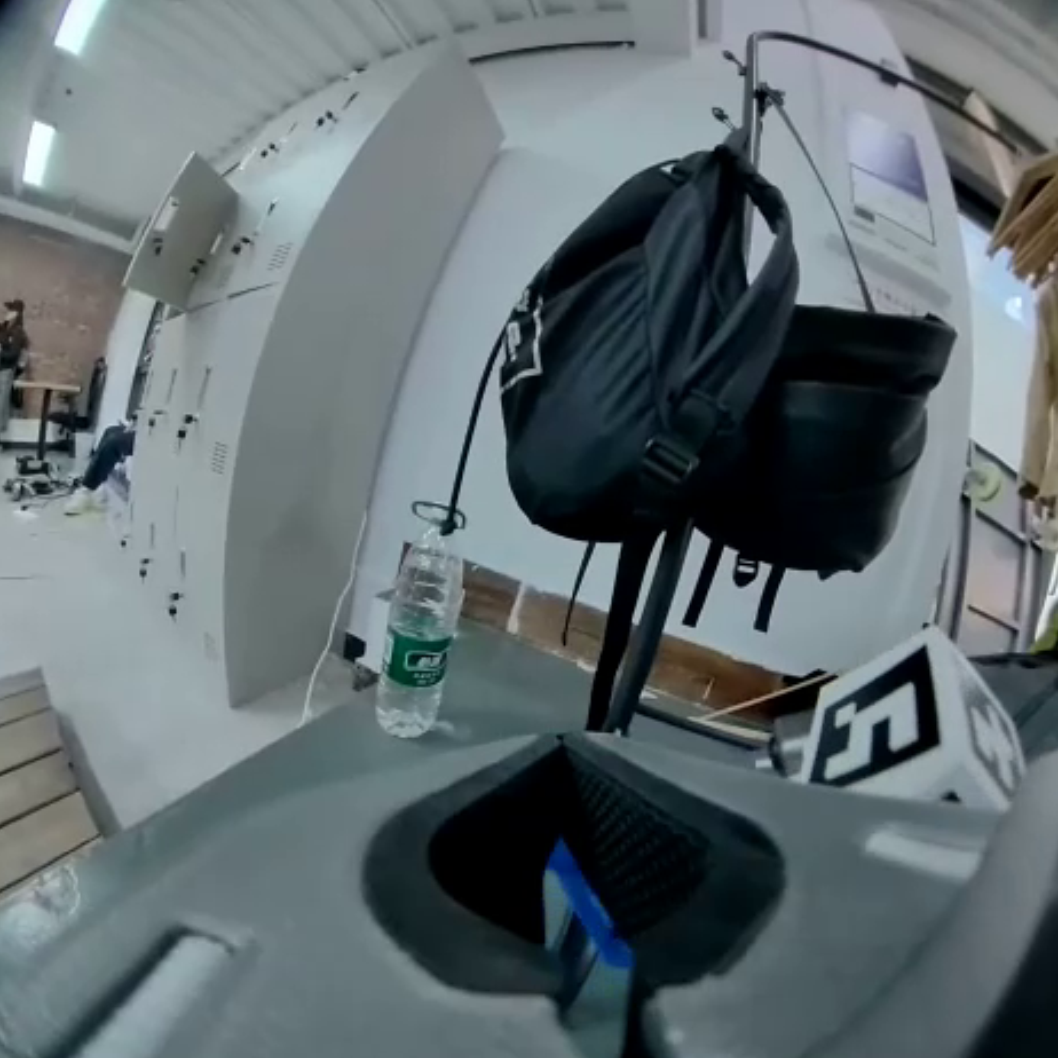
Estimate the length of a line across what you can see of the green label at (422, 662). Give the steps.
Physical size ≈ 7.7 cm
Endpoints: (386, 656), (445, 666)
Size in the image = √((445 - 386)² + (666 - 656)²) = 60 px
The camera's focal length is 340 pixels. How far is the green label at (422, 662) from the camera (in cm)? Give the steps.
Depth = focal length × physical size / size in the image = 340 × 7.7 / 60 = 43.6 cm
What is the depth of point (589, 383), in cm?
25.1
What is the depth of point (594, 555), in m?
0.836
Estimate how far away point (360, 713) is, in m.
0.448
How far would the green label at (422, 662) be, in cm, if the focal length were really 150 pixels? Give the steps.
Depth = focal length × physical size / size in the image = 150 × 7.7 / 60 = 19.2 cm
